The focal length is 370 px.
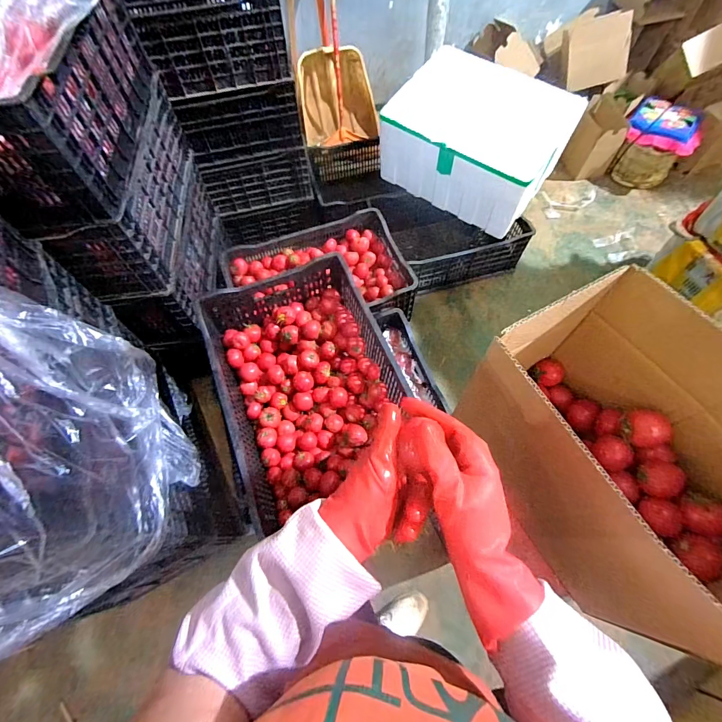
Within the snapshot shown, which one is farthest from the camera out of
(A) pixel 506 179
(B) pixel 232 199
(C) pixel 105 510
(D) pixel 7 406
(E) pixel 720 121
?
(E) pixel 720 121

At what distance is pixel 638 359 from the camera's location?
49.1 centimetres

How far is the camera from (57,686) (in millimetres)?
966

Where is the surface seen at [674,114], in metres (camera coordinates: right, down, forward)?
(1.327, -1.044, 1.579)

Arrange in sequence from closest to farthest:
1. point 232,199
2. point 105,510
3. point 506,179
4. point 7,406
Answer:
point 7,406, point 105,510, point 506,179, point 232,199

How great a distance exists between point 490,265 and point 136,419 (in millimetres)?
1336

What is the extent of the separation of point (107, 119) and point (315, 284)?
1.787 ft

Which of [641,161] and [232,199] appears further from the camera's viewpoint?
[641,161]

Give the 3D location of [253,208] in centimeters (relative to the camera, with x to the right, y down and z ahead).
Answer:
(-43.5, -62.1, 151.5)

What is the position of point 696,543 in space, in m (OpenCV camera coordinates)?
(0.408, 0.222, 0.454)

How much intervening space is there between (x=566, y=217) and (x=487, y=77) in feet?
2.258

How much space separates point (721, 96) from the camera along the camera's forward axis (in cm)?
157.0

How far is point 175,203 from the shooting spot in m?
1.018

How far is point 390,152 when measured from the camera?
1413mm

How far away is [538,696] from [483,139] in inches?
56.16

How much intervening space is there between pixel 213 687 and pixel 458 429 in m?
0.285

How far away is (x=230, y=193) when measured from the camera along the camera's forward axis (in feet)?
4.677

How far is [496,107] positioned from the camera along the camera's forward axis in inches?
51.28

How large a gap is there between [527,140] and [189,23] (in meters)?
1.054

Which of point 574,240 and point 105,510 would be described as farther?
point 574,240

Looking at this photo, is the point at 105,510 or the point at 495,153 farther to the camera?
the point at 495,153

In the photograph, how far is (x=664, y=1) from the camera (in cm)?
157.7

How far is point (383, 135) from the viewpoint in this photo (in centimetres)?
136.9
